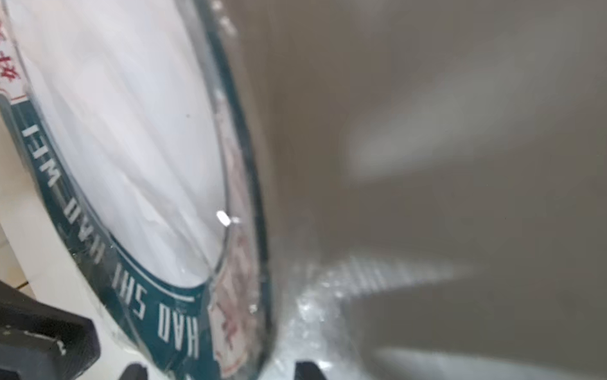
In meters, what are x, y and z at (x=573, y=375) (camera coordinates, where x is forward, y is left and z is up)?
(0.073, -0.036, -0.024)

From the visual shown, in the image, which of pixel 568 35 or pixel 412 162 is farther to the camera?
pixel 412 162

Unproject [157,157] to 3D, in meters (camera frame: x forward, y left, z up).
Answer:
(0.120, 0.043, 0.009)

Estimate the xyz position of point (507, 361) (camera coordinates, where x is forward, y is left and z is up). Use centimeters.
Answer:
(7.9, -3.0, -2.4)

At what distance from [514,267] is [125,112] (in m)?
0.100

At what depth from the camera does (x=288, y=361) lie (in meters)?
0.125

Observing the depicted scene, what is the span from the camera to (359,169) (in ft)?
0.260

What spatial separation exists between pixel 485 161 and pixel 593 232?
0.013m

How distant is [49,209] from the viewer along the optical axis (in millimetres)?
199

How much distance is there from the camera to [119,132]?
12.8 centimetres

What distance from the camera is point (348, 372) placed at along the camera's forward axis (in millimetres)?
108

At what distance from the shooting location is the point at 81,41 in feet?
0.379

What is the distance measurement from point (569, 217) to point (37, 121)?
19.8cm

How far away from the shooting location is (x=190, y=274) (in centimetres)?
13.8

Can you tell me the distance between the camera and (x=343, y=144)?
7.8 cm

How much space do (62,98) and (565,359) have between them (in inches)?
6.32

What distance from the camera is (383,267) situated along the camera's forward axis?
0.086 m

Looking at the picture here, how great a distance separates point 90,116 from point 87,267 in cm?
8.7

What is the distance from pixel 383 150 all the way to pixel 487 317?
0.029m
